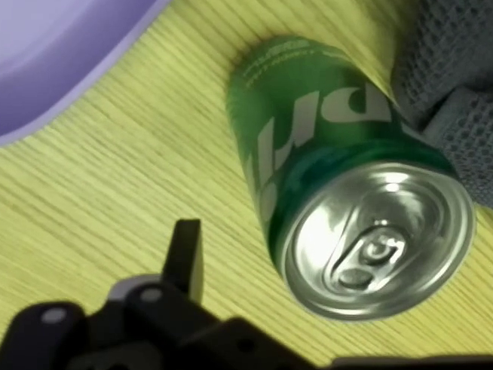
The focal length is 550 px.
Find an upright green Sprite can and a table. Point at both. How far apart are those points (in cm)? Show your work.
Upright green Sprite can: at (286, 107), depth ≈ 18.0 cm
Table: at (62, 227), depth ≈ 25.5 cm
Difference in the image plane ≈ 10.8 cm
Depth difference = 25.5 - 18.0 = 7.5 cm
Distance = sqrt(difference in the image plane^2 + depth difference^2) = sqrt(10.8^2 + 7.5^2) = 13.1 cm
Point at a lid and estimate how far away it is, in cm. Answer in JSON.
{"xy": [378, 251], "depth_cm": 15.7}
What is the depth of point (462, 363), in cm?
9.8
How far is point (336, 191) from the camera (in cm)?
14.8
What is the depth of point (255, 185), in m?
0.181
